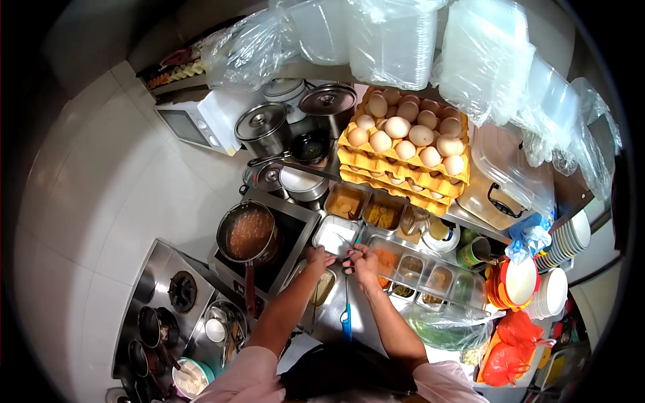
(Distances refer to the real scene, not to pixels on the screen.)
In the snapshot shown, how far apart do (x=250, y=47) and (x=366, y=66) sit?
23.3cm

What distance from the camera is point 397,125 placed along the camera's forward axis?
1.116 ft

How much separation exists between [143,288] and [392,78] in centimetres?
145.3

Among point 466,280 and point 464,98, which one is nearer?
point 464,98

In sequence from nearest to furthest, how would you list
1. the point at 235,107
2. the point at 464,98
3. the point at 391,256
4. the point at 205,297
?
1. the point at 464,98
2. the point at 235,107
3. the point at 391,256
4. the point at 205,297

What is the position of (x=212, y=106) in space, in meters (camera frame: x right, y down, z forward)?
(-0.306, -0.295, 0.522)

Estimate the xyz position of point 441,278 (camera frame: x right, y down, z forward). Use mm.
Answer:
(510, 302, 671)

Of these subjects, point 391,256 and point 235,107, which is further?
point 391,256

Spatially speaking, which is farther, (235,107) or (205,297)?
(205,297)

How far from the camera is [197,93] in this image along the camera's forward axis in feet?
1.627

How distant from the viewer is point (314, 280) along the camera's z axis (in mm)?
571

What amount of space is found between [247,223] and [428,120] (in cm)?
71.3

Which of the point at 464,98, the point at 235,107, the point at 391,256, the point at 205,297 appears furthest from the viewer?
the point at 205,297

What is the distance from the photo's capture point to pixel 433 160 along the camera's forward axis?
0.338 metres

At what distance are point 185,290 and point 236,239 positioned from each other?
0.509 meters

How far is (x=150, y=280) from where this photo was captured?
2.855 ft

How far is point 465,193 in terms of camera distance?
0.419 metres

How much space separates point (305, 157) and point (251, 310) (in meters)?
0.484

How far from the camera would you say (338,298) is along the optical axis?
29.20 inches

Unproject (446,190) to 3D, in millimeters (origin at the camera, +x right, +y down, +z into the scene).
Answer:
(283, -28, 374)

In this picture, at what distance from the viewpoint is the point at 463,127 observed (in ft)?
1.158

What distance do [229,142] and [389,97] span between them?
518 millimetres

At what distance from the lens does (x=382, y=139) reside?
0.377 metres
